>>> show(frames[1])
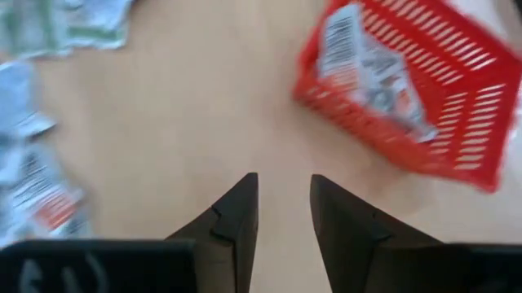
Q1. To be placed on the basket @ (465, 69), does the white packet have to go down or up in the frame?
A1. up

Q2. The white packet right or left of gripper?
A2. left

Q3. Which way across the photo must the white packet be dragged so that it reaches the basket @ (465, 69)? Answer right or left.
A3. right

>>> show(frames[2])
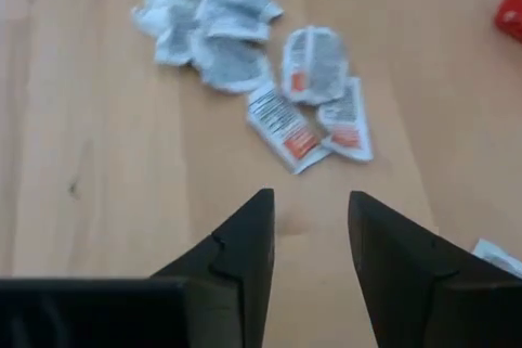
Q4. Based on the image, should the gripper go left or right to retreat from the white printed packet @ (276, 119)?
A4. right

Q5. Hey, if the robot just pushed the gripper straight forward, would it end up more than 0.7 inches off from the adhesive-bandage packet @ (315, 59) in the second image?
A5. yes

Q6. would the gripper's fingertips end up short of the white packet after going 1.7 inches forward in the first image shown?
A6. yes

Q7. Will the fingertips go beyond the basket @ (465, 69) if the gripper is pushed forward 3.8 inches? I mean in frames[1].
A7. no

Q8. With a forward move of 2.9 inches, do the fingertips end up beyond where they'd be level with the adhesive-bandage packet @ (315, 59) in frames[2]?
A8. no

